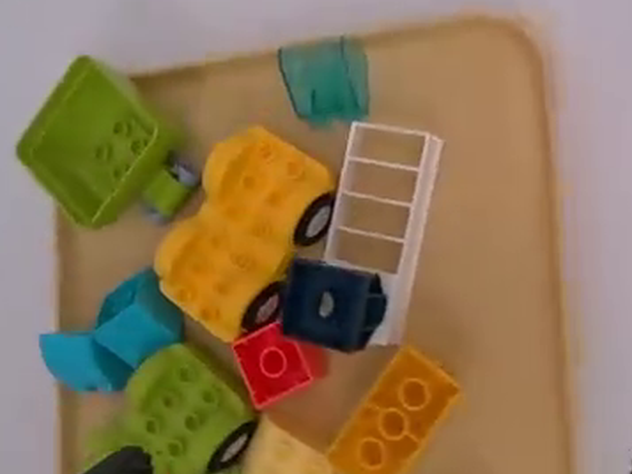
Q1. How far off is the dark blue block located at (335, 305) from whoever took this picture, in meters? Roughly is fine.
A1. 0.29

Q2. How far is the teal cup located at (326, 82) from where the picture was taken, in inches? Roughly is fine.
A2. 13

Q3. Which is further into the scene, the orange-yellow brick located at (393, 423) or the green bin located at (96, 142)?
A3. green bin

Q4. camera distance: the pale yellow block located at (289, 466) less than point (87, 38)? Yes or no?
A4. yes

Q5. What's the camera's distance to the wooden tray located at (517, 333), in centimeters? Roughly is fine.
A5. 30

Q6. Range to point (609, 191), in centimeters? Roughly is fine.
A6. 29

